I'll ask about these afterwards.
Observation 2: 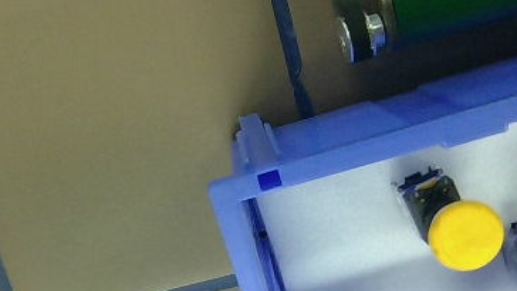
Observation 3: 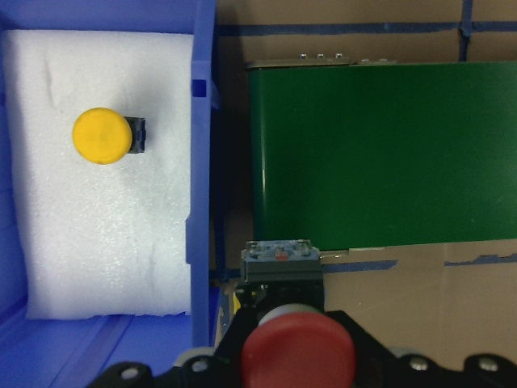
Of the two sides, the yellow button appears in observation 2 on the right.
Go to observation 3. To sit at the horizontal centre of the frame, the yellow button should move right.
